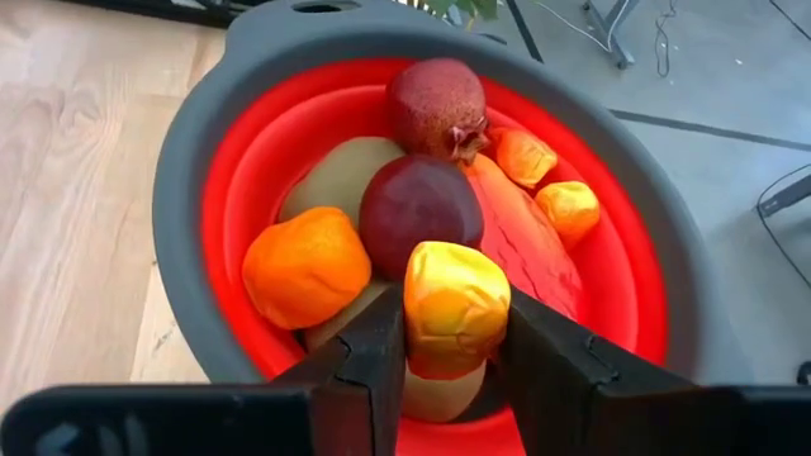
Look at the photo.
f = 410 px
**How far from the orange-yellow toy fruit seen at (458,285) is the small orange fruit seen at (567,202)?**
127 mm

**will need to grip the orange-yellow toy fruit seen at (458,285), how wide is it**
22 mm

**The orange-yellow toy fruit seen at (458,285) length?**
31 mm

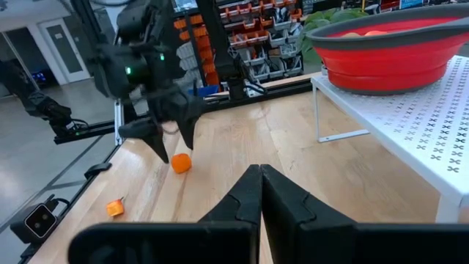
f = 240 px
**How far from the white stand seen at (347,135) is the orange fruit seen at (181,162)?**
346 mm

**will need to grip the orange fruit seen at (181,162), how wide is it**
39 mm

